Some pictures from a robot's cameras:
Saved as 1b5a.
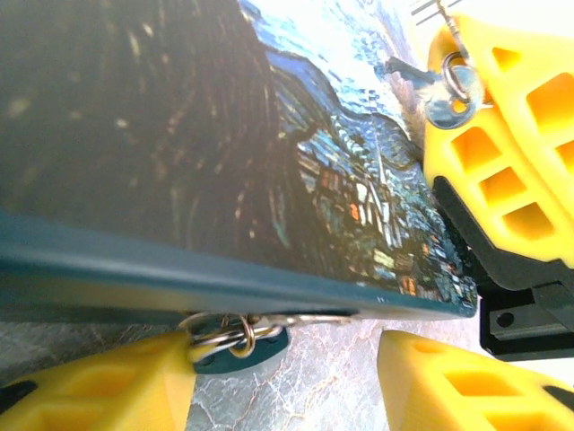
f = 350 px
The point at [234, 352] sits ninety-one millimetres from the camera.
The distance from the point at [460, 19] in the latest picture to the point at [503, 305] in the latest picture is ninety-nine millimetres.
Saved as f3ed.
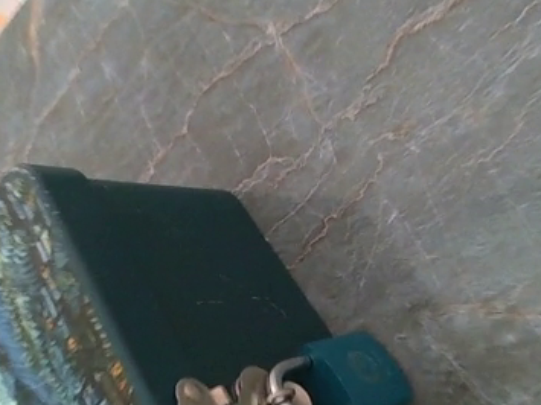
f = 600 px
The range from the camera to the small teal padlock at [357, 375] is one hundred fifty millimetres.
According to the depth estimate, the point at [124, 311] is one hundred thirty-one millimetres from the camera.
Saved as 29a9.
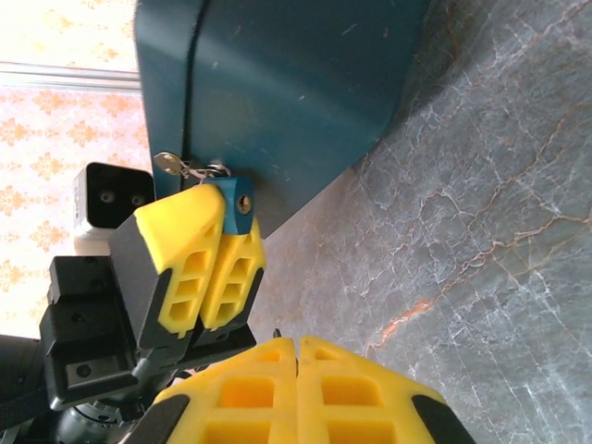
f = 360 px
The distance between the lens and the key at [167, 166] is one hundred sixty-one millimetres.
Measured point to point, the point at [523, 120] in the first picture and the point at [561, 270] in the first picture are forty millimetres apart.
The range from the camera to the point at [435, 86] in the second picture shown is one hundred sixty-one millimetres.
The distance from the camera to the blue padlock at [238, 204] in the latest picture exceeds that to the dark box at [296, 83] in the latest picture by forty-four millimetres.
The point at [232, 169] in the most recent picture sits one hundred sixty millimetres from the camera.
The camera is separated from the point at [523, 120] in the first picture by seventy-eight millimetres.
